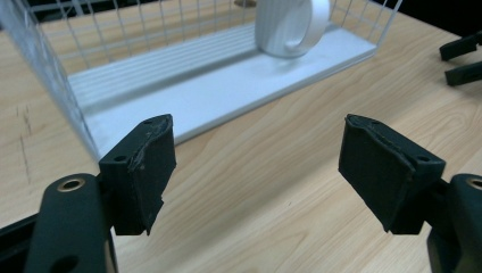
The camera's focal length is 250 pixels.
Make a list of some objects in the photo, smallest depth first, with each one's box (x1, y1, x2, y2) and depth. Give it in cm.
white mug: [255, 0, 330, 58], 29.1 cm
white wire dish rack: [0, 0, 401, 158], 29.6 cm

